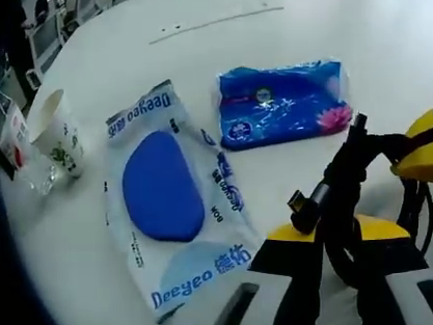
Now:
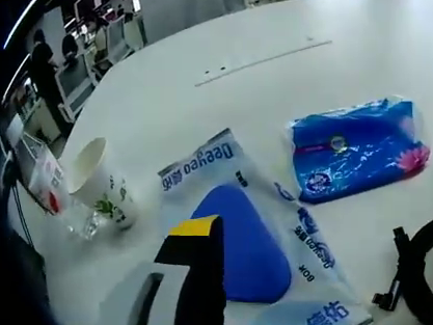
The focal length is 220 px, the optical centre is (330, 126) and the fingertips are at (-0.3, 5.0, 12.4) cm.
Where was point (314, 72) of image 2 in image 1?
[260, 34]
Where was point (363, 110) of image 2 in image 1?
[295, 69]
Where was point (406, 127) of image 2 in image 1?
[332, 86]
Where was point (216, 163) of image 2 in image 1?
[155, 111]
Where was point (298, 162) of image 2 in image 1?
[225, 112]
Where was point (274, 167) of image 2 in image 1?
[204, 116]
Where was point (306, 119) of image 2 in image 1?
[235, 71]
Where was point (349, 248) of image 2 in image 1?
[260, 193]
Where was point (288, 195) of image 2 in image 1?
[210, 141]
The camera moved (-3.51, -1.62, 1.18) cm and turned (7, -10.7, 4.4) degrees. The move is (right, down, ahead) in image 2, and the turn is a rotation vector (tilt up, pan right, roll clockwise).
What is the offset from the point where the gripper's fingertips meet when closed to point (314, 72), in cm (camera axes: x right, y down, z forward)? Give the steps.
In image 1: (260, 34)
Lens distortion: too large to triangulate
Depth by eye ≈ 35.0 cm
Right of the camera ≈ -2.7 cm
Down from the camera ≈ -8.8 cm
From the fingertips = (right, down, depth) - fingertips = (-2.7, -8.8, 35.0) - (-0.3, 5.0, 12.4) = (-2.4, -13.8, 22.6) cm
Would the fingertips close on that exact spot? no
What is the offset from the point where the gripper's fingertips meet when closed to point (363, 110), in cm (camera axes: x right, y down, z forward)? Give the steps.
In image 1: (295, 69)
Lens distortion: too large to triangulate
Depth by eye ≈ 23.9 cm
Right of the camera = (x - centre x) · depth / focal length = (363 - 330) · 23.9 / 220 = 3.6 cm
Down from the camera = (y - centre y) · depth / focal length = (110 - 126) · 23.9 / 220 = -1.7 cm
From the fingertips = (right, down, depth) - fingertips = (3.6, -1.7, 23.9) - (-0.3, 5.0, 12.4) = (3.9, -6.7, 11.5) cm
Would the fingertips close on that exact spot? no
